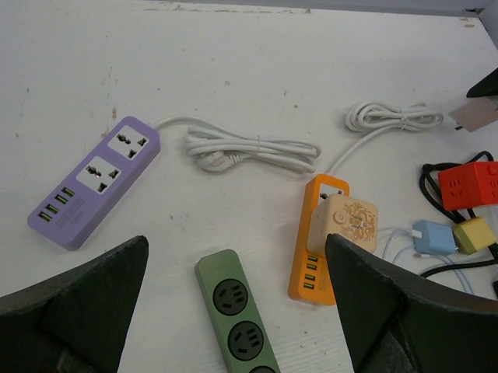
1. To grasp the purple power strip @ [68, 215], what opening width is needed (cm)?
Roughly 5.5 cm.
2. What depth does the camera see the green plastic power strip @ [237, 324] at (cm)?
Roughly 30.4 cm.
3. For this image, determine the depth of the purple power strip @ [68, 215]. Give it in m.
Roughly 0.299 m.
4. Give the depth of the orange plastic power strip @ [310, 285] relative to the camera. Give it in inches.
Roughly 13.3 in.
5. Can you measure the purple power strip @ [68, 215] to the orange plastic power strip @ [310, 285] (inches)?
Roughly 10.4 in.
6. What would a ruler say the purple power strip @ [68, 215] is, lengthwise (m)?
Roughly 0.156 m.
